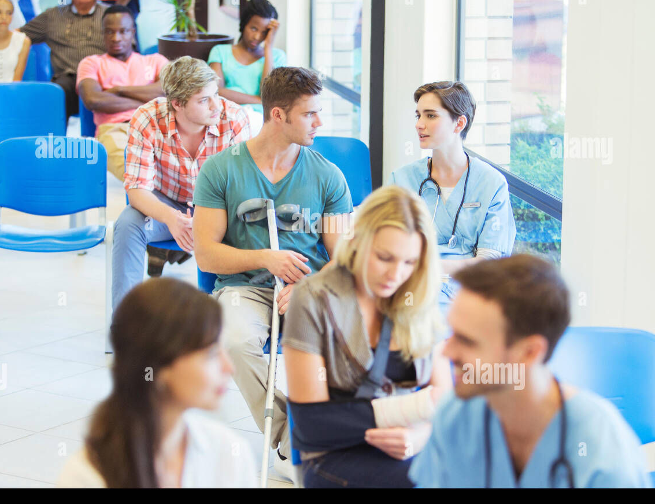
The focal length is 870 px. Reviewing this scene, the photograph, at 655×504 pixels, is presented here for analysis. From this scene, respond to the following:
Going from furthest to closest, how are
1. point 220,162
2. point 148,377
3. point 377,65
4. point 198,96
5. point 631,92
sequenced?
1. point 377,65
2. point 198,96
3. point 220,162
4. point 631,92
5. point 148,377

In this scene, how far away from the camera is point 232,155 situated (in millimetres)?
2971

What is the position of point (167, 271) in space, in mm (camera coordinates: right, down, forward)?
(-982, 117, 5335)

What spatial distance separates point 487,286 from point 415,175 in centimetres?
193

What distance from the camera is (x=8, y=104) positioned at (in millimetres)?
5575

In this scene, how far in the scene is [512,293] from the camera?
1.19 meters

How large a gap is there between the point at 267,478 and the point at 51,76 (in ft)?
16.8

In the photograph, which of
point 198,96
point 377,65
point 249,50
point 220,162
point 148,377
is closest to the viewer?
point 148,377

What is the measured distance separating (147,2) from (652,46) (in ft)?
22.6

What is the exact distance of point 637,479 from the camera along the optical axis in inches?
47.8

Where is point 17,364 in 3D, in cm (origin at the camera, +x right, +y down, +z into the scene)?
(-135, 49, 377)

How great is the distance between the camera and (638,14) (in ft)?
7.96

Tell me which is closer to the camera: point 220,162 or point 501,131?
point 220,162

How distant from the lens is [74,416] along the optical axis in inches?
128

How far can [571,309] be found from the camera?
1.22 metres

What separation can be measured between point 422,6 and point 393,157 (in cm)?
87

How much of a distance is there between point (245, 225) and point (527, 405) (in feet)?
6.06

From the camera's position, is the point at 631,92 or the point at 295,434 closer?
the point at 295,434

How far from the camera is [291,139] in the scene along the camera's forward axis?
116 inches

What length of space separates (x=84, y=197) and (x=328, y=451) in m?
2.80

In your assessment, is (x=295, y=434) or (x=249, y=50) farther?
(x=249, y=50)

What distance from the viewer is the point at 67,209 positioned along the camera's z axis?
4.26 metres

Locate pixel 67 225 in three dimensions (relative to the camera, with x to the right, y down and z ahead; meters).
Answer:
(-1.81, -0.19, 6.05)
